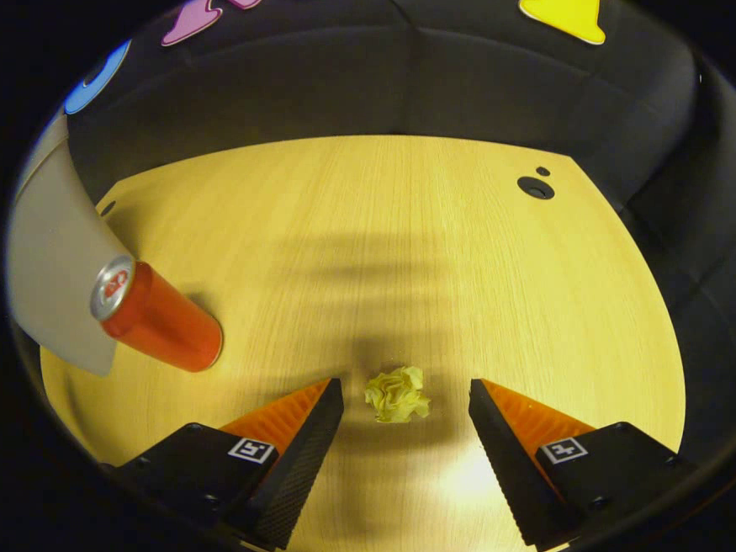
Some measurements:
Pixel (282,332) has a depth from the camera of 0.199 meters.
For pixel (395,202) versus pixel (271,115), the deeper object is pixel (271,115).
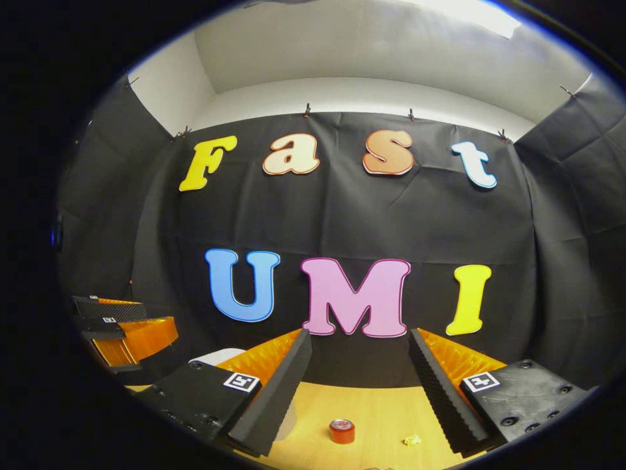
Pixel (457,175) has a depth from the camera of 0.629 meters.
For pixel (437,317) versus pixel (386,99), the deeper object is pixel (386,99).
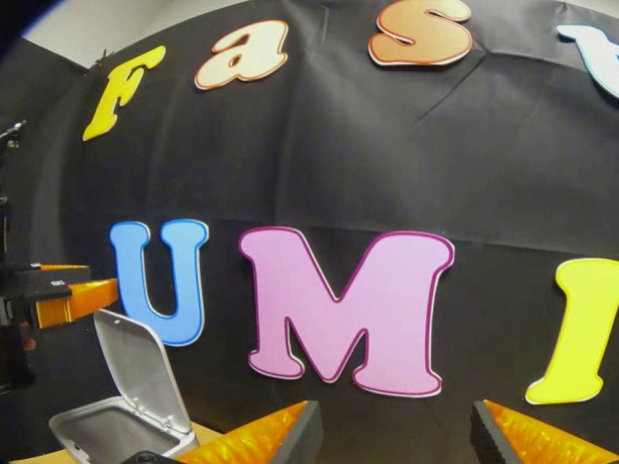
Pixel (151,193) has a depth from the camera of 0.660 meters.
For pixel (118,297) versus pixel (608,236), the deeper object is pixel (118,297).
